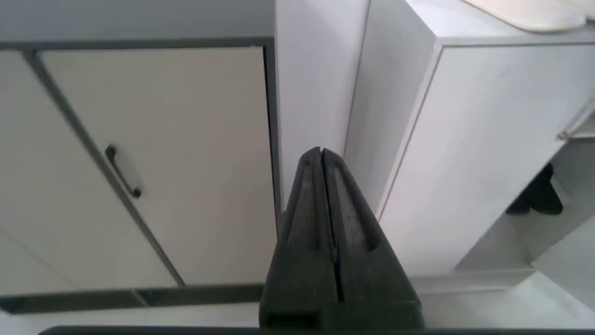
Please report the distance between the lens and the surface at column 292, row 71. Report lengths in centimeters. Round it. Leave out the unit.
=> 58
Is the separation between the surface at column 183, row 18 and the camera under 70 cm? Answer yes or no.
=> yes
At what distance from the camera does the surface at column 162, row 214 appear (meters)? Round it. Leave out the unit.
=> 0.48
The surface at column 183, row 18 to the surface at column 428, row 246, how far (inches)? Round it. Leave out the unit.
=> 22
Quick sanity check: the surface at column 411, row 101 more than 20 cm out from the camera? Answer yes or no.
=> yes
